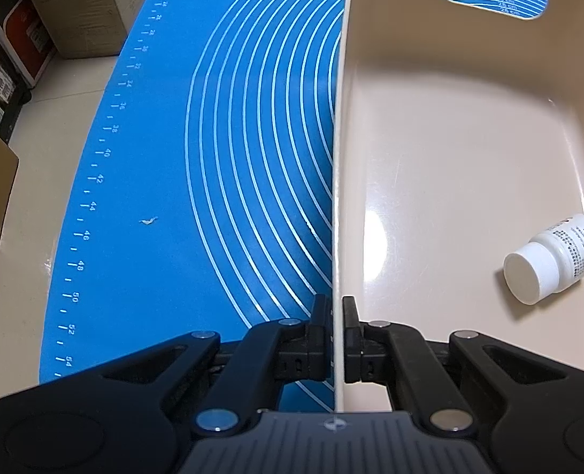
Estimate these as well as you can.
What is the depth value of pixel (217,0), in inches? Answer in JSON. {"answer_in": 11.7}
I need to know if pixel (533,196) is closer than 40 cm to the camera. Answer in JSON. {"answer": true}
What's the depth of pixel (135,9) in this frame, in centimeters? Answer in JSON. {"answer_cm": 79.8}
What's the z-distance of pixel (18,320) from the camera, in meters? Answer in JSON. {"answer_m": 0.653}
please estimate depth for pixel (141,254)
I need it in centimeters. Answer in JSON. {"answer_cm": 22.4}
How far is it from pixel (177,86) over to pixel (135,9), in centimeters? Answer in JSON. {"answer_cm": 75.0}
